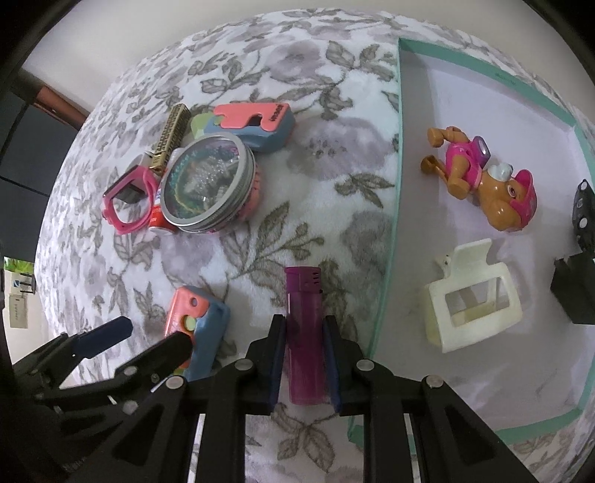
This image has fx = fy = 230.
How far is the round tin located at 212,182 from the pink watch strap located at 130,201? [millimetres] 129
How far is the surface at 404,95 from the cream hair clip located at 472,308? [millimetres] 162
How far is the purple lighter located at 303,334 from the surface at 205,201? [millimetres] 97
How far is the surface at 283,293 from the toy dog located at 483,182? [millimetres] 134
How far is the surface at 326,421 from the surface at 323,152? [millimetres] 176
